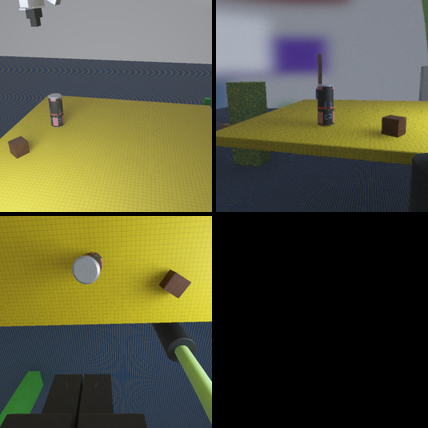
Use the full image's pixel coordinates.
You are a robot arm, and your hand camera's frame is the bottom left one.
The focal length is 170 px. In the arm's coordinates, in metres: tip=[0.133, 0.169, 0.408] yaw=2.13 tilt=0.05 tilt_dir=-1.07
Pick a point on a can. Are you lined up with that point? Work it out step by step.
Can: pixel (87, 268)
Where the gripper would land: (106, 272)
Error right in the picture ≈ -0.032 m
Error up in the picture ≈ 0.028 m
Picture right, in the arm's axes = (cos(yaw), sin(yaw)) = (cos(2.13), sin(2.13)) = (-0.531, 0.848)
Picture up, in the arm's axes = (-sin(yaw), cos(yaw)) = (-0.848, -0.531)
Move = error right × picture right + error up × picture up = -0.032 × (-0.531, 0.848) + 0.028 × (-0.848, -0.531) = (-0.007, -0.042) m
New position = tip + move = (0.133, 0.169) + (-0.007, -0.042) = (0.126, 0.127) m
Length of the move = √((-0.007)² + (-0.042)²) = 0.043 m
Lined up (within 0.02 m)? 0.043 ≥ 0.02, so no
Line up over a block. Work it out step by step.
Block: pixel (174, 283)
Where the gripper would land: (106, 272)
Error right in the picture ≈ 0.165 m
Error up in the picture ≈ -0.019 m
Picture right, in the arm's axes = (cos(yaw), sin(yaw)) = (cos(2.13), sin(2.13)) = (-0.531, 0.848)
Picture up, in the arm's axes = (-sin(yaw), cos(yaw)) = (-0.848, -0.531)
Move = error right × picture right + error up × picture up = 0.165 × (-0.531, 0.848) + (-0.019) × (-0.848, -0.531) = (-0.072, 0.150) m
New position = tip + move = (0.133, 0.169) + (-0.072, 0.150) = (0.061, 0.319) m
Length of the move = √((-0.072)² + 0.150²) = 0.166 m
Lined up before moving (within 0.02 m)? 0.166 ≥ 0.02, so no
